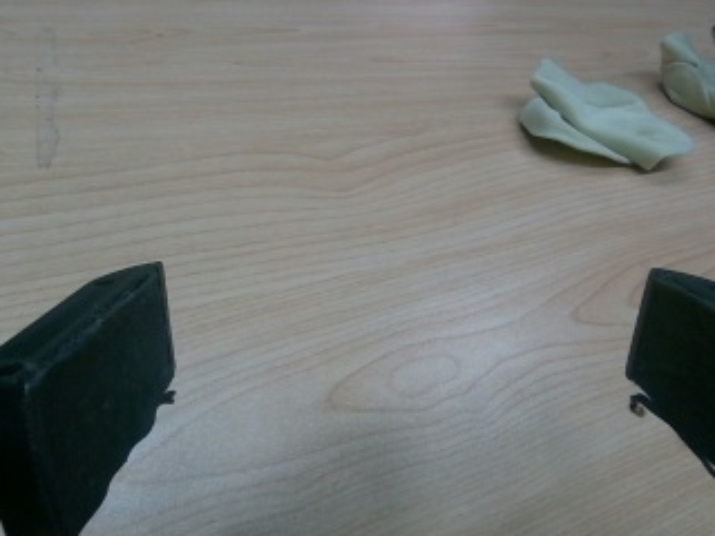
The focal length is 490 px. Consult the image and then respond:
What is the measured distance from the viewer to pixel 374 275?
177 mm

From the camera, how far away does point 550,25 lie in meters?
0.427

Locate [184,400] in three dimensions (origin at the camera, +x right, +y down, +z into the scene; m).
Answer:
(-0.048, 0.037, 0.132)

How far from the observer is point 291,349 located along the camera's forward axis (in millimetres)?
149

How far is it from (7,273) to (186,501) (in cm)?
9.8

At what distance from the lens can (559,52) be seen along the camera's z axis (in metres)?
0.379

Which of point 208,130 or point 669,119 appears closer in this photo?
point 208,130

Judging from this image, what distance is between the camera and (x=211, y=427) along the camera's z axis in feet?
0.420

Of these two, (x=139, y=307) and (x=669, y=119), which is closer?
(x=139, y=307)

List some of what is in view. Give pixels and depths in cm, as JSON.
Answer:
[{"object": "faint pale scuff", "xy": [48, 101], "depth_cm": 22.9}]

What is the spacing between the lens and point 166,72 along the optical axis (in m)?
0.266

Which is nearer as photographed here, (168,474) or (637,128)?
(168,474)

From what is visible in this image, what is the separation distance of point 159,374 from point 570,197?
0.209 metres

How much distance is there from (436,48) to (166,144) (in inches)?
8.79

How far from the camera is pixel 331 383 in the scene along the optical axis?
14.3cm

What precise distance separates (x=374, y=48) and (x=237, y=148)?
0.164 meters

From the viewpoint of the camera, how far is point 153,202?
188 mm

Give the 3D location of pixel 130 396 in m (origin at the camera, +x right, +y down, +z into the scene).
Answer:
(-0.036, 0.020, 0.075)
